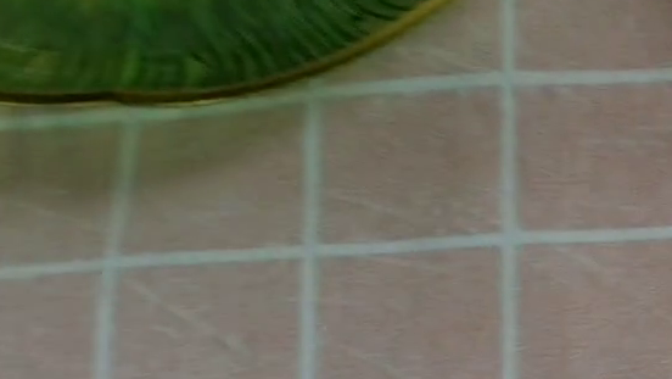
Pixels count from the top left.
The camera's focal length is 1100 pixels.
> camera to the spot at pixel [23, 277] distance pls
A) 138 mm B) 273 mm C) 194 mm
B) 273 mm
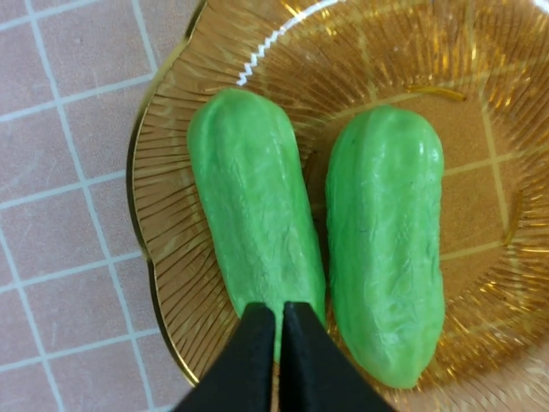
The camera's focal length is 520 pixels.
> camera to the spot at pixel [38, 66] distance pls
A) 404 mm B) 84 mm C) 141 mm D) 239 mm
D) 239 mm
